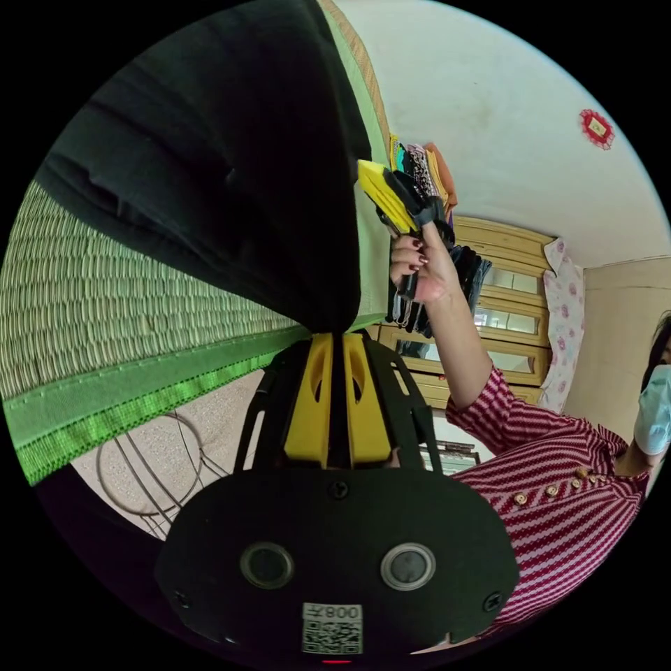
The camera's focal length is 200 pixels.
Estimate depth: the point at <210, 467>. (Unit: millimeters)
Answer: 588 mm
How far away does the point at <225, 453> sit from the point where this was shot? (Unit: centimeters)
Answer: 66.4 cm
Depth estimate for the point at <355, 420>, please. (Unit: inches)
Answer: 2.9 in
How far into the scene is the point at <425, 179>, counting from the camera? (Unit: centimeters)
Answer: 62.4 cm
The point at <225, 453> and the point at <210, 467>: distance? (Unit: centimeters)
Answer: 9.1 cm
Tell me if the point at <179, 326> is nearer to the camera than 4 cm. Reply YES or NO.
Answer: NO
